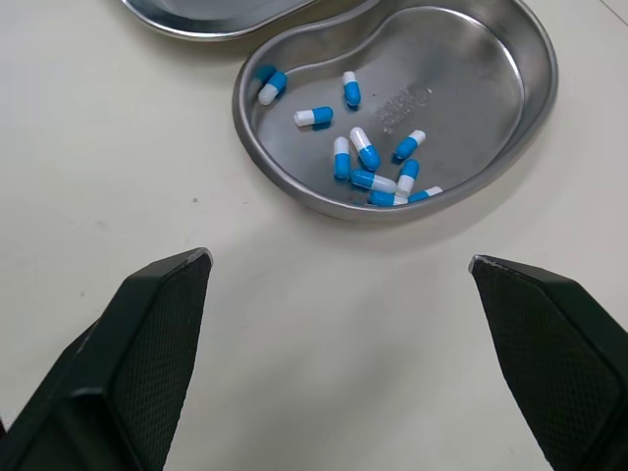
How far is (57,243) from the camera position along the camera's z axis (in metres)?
0.16

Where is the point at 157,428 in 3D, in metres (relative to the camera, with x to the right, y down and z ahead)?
(-0.028, 0.034, 0.067)

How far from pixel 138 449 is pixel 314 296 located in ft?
0.35

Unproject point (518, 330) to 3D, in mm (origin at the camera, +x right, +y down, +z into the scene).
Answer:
(43, 20, 80)

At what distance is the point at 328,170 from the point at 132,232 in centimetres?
9.3

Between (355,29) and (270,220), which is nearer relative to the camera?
(270,220)

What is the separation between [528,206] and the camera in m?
0.19

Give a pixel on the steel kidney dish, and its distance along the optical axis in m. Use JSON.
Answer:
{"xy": [471, 58], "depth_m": 0.218}

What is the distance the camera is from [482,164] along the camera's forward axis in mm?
192

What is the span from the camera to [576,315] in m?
0.07

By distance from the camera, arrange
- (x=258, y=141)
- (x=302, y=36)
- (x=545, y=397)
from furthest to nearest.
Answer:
(x=302, y=36) → (x=258, y=141) → (x=545, y=397)

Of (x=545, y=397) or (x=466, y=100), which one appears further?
(x=466, y=100)

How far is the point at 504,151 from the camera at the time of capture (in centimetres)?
18.3

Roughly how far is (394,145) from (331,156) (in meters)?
0.03

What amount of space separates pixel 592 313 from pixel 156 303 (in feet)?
0.25

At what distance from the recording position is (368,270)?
17.1 centimetres

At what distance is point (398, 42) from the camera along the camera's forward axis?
215 millimetres

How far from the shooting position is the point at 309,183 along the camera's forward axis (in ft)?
0.59
